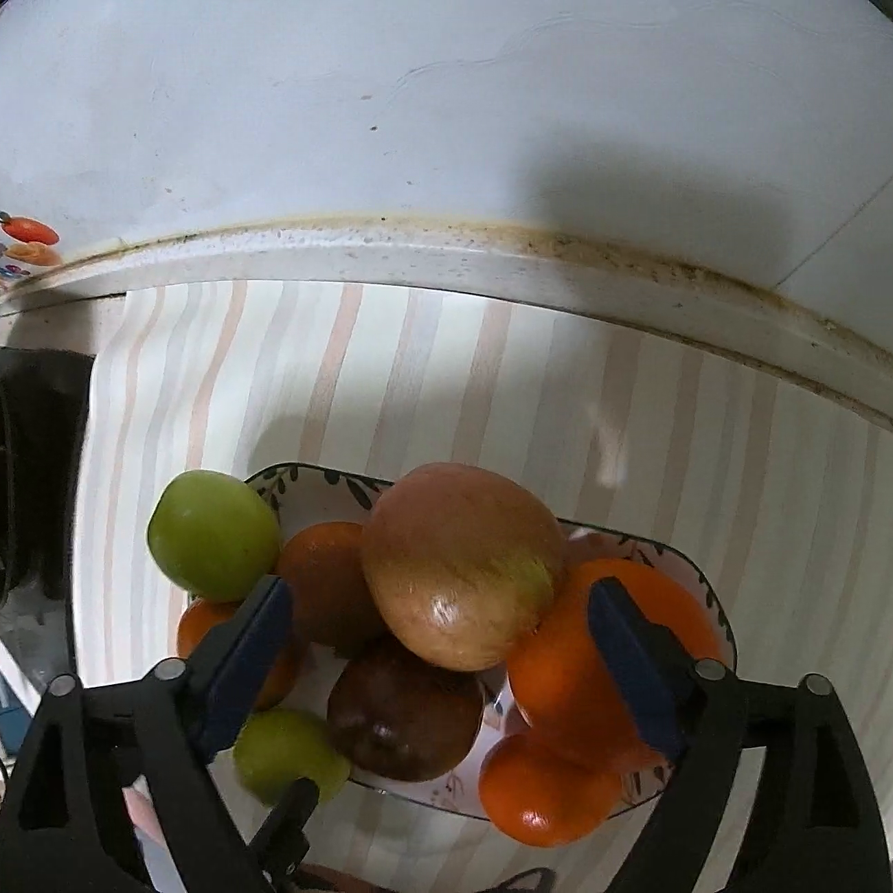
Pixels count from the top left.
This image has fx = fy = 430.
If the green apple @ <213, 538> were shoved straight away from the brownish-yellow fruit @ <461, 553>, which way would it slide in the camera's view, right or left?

Left.

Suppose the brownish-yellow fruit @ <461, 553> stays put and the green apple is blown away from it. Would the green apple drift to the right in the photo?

No.

